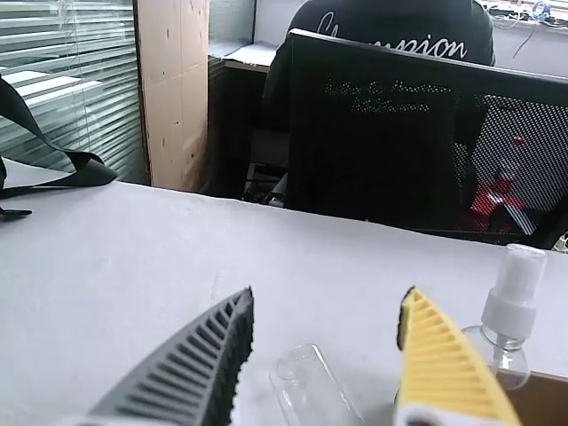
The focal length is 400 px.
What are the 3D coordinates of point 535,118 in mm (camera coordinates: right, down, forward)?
(362, -139, 581)

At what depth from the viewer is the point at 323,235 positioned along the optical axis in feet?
1.68

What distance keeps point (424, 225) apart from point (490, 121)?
0.21 meters

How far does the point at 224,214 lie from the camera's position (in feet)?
1.75

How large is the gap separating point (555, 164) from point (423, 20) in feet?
1.29

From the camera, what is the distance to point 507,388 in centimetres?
21.0

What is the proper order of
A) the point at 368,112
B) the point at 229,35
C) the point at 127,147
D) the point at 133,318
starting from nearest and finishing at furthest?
the point at 133,318 < the point at 368,112 < the point at 127,147 < the point at 229,35

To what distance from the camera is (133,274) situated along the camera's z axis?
40.7cm

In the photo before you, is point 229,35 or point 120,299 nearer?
point 120,299

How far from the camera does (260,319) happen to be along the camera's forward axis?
0.37 m

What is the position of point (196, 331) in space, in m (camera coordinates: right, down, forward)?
(-0.021, 0.028, 0.095)

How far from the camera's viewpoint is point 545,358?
1.171 feet

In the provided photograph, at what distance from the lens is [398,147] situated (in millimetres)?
642

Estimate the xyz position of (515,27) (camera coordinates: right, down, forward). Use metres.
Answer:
(1.469, -1.197, 2.555)

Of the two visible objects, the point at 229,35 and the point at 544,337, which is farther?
the point at 229,35

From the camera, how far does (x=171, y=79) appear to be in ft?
4.73

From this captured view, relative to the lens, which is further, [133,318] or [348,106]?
[348,106]

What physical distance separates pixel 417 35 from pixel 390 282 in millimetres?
605

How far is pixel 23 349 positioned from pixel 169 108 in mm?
1274

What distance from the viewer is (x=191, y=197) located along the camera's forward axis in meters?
0.57

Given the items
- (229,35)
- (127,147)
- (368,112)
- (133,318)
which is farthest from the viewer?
(229,35)

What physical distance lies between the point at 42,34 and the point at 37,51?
0.123 ft

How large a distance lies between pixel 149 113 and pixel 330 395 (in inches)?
48.22
